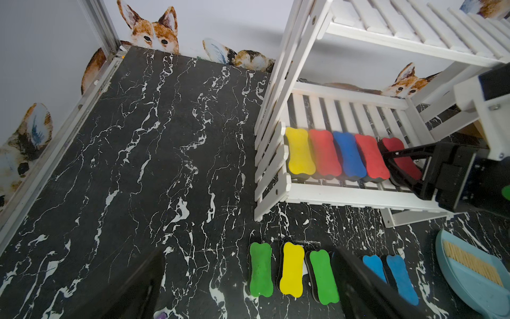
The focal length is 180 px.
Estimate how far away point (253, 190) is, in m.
0.367
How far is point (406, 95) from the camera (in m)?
0.624
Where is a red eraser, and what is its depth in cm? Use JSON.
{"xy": [328, 166], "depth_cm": 23.9}
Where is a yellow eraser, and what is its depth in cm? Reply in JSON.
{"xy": [291, 281], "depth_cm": 28.8}
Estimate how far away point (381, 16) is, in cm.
18.4
